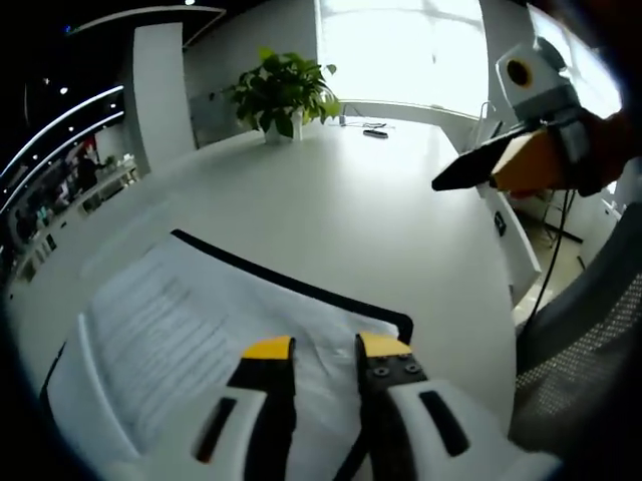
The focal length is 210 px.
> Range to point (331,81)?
71.9 inches from the camera.
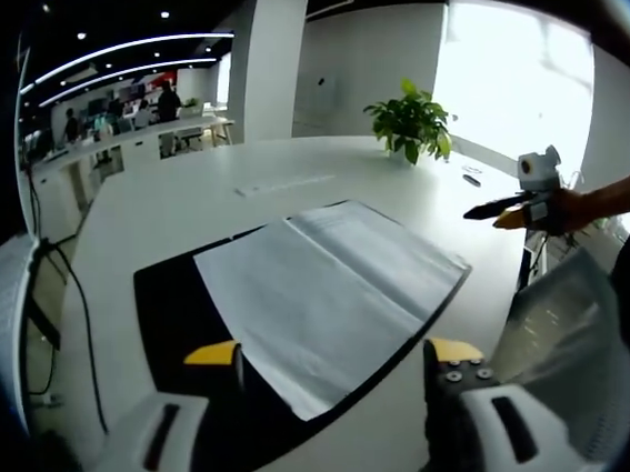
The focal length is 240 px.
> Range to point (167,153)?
137.7 inches from the camera.
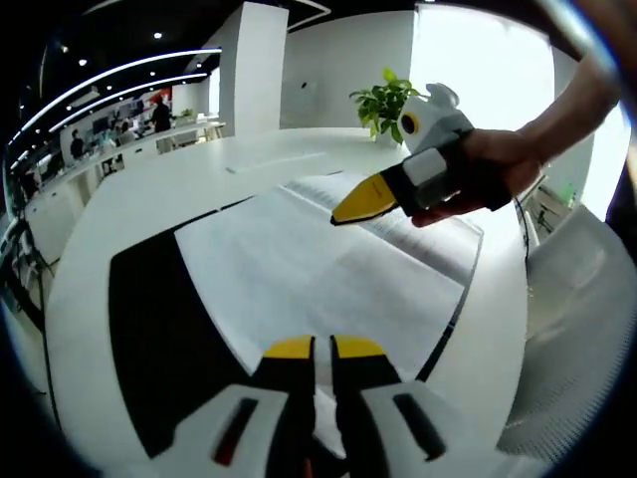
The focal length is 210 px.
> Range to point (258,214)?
10.4 inches from the camera.
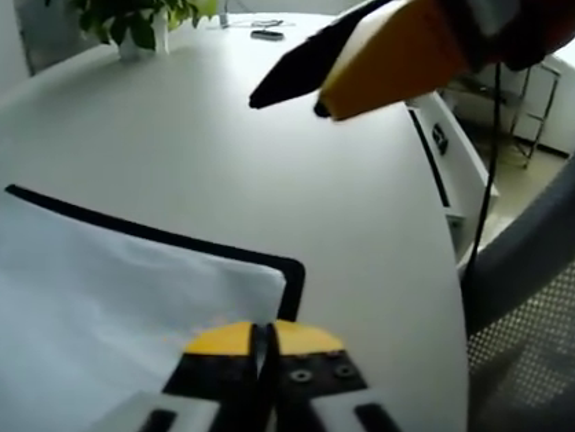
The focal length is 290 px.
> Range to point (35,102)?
16.0 inches from the camera.
